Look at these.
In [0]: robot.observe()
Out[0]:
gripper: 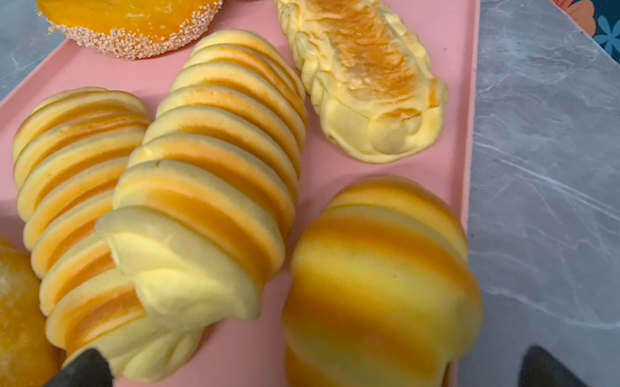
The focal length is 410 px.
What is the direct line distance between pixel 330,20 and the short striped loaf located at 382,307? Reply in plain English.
I get 15 centimetres.
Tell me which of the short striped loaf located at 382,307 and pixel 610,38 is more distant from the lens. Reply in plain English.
I think pixel 610,38.
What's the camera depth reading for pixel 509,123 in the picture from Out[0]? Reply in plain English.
I'd say 23 centimetres.
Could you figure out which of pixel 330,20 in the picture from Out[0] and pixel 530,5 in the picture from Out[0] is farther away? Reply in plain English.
Probably pixel 530,5 in the picture from Out[0].
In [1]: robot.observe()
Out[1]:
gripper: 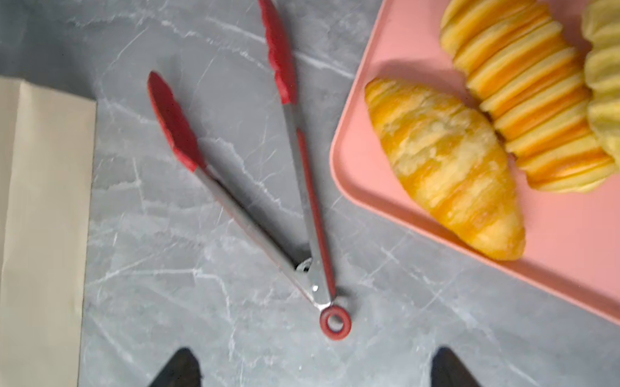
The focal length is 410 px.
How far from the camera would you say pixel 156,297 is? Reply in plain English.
The depth is 37 centimetres.
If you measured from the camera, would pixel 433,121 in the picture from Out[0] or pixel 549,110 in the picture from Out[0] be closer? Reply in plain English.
That would be pixel 433,121 in the picture from Out[0].
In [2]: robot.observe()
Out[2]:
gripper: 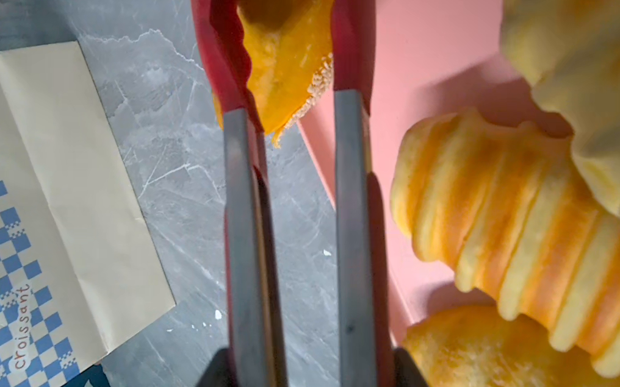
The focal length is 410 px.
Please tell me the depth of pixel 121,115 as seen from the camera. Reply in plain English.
Maybe 39 centimetres.
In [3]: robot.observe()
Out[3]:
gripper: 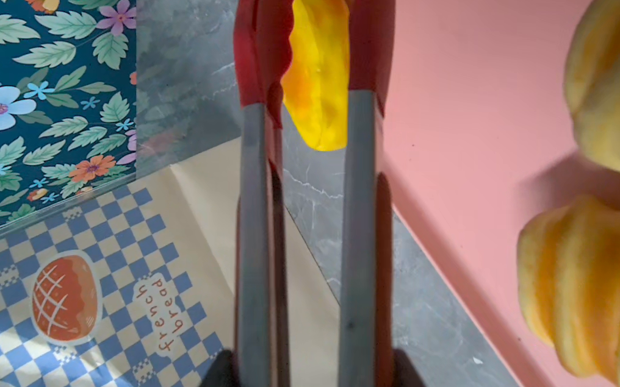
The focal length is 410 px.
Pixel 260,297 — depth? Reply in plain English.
Close to 9 centimetres.
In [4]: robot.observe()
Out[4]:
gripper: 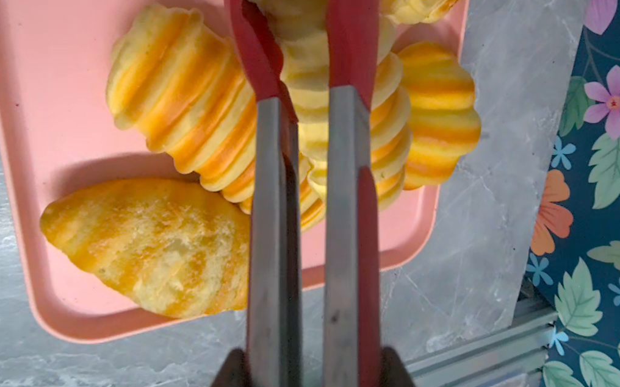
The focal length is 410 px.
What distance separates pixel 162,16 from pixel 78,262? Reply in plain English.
Around 12 centimetres, point to point.
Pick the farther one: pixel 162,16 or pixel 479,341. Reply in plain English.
Pixel 479,341 sits farther back.
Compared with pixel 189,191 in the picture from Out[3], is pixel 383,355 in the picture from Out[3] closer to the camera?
Yes
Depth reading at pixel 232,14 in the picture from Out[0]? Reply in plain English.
Estimated at 30 centimetres.
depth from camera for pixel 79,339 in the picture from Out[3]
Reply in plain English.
27 centimetres from the camera.
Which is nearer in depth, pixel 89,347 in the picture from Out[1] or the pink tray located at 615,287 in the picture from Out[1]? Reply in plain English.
The pink tray located at 615,287 in the picture from Out[1] is in front.
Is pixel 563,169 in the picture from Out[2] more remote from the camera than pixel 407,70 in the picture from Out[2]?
No
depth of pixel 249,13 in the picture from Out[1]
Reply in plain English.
It's about 35 centimetres away.
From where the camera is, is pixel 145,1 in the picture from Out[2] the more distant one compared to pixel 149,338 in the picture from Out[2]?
No
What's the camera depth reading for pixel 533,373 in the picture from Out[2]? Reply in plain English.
Looks like 16 centimetres.
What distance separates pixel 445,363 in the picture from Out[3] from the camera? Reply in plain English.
Its depth is about 29 centimetres.
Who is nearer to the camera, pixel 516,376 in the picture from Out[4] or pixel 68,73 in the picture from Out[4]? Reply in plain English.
I'd say pixel 68,73 in the picture from Out[4].
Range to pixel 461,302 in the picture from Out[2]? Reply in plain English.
21 centimetres, roughly.
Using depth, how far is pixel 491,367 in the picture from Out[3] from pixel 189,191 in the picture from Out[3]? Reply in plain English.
I'd say 24 centimetres.
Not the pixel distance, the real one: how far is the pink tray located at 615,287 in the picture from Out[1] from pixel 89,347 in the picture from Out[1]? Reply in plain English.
The distance is about 42 centimetres.
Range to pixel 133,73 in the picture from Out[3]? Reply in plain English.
Approximately 65 centimetres.
